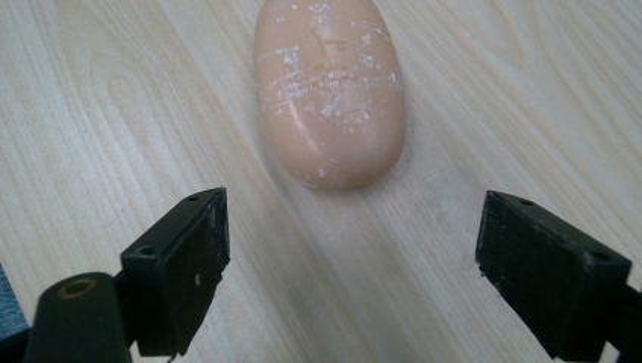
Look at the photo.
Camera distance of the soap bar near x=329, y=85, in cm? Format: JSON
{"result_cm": 12.1}
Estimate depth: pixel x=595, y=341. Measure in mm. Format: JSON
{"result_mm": 65}
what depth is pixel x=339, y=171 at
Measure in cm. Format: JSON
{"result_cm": 12.1}
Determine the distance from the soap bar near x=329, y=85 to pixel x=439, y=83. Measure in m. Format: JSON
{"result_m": 0.063}
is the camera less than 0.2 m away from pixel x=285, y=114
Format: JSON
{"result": true}
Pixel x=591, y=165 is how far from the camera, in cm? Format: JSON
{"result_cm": 15.0}
